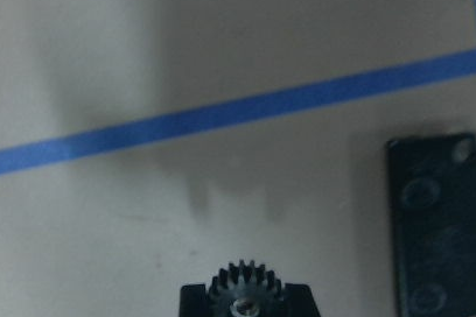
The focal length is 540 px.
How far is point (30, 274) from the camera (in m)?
0.219
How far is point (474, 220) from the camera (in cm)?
21.1
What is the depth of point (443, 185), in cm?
20.8
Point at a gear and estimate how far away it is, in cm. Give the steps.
Position in the image: (247, 297)
Edges: (211, 305), (285, 305)
Size in pixels = 285 - 211 = 74 px
Physical size: about 2.0 cm
Depth = focal length * physical size / size in pixels = 540 * 2.0 / 74 = 14.6 cm
